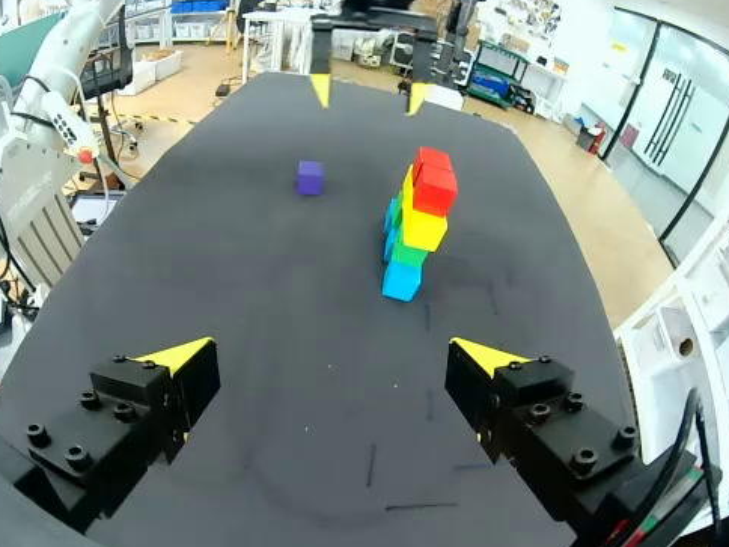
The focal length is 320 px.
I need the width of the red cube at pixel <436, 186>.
Width-wise, the red cube at pixel <436, 186> comes in at 4 cm.
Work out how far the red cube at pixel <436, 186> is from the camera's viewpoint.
The estimated depth of the red cube at pixel <436, 186> from the camera is 25 cm.
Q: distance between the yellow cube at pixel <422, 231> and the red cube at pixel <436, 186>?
The segment joining the yellow cube at pixel <422, 231> and the red cube at pixel <436, 186> has a length of 4 cm.
